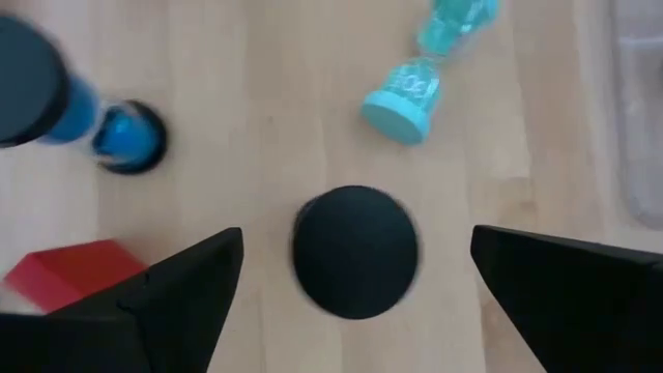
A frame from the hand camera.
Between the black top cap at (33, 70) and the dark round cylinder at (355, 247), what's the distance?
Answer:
About 123 millimetres.
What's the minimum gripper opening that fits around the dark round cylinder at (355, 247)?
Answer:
About 44 millimetres.
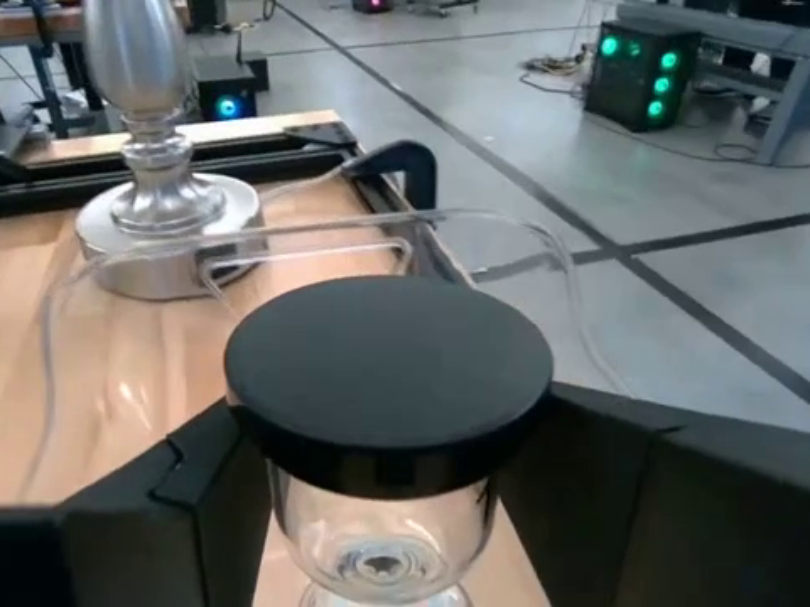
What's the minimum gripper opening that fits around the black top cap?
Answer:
About 44 millimetres.
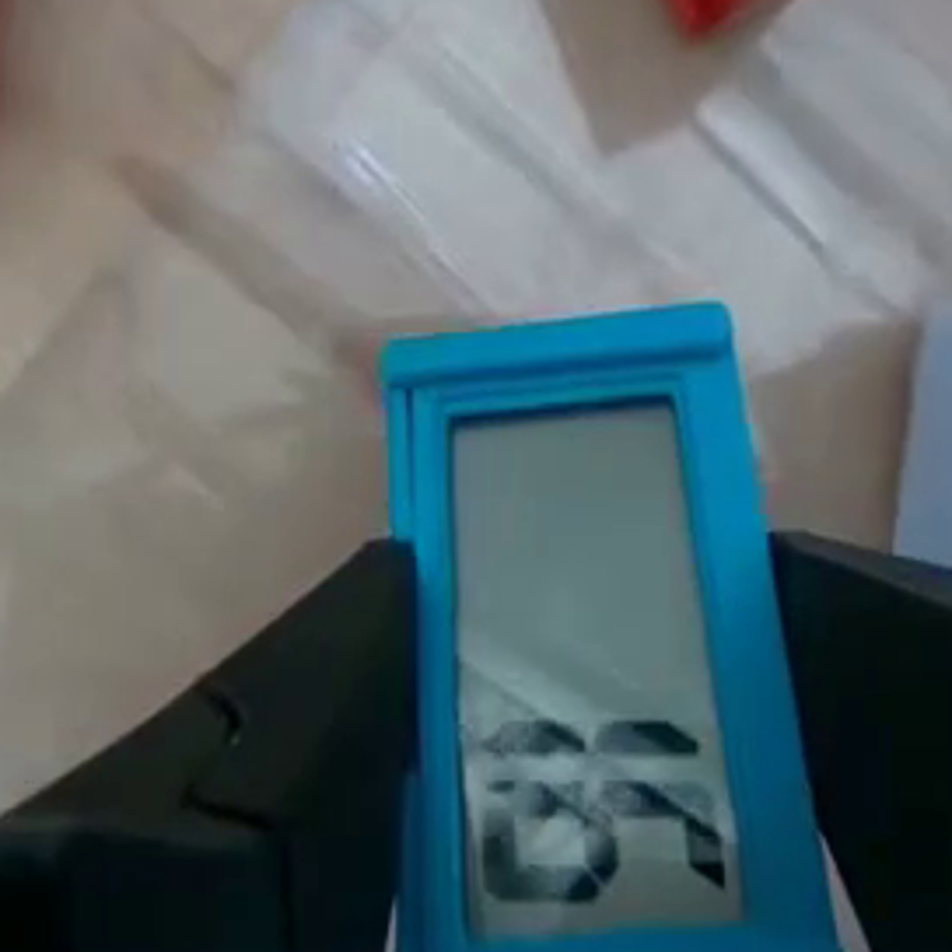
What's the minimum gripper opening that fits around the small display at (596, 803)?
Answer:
About 20 millimetres.
